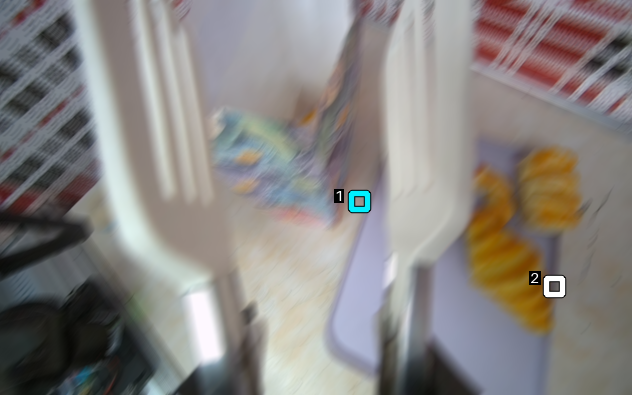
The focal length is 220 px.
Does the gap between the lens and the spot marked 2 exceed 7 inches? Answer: Yes.
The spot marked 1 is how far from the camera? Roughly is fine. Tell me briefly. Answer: 15 inches, roughly.
